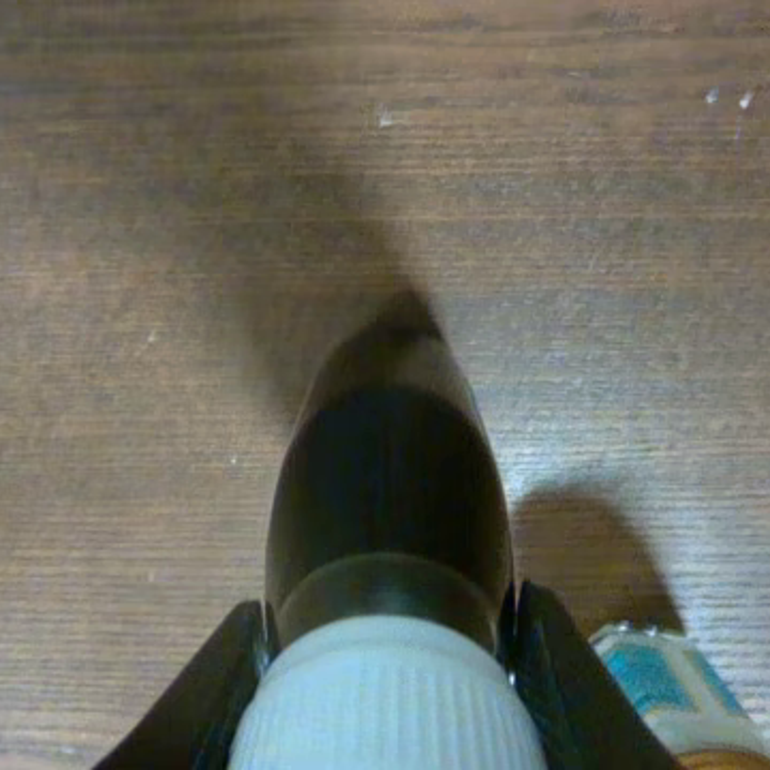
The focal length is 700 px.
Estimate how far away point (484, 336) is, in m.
0.16
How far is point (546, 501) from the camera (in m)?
0.17
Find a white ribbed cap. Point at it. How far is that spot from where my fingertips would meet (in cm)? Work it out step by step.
Where the fingertips would meet: at (351, 637), depth ~ 9.5 cm
White ribbed cap: at (386, 696), depth ~ 6.5 cm
Ahead = object depth - fingertip depth = 6.5 - 9.5 = -3.0 cm
Right of the fingertips ~ 0.3 cm
Down from the fingertips ~ -0.5 cm
Total distance = sqrt(ahead**2 + right**2 + down**2) = sqrt((-3.0)**2 + 0.3**2 + (-0.5)**2) = 3.1 cm
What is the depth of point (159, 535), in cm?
16.8
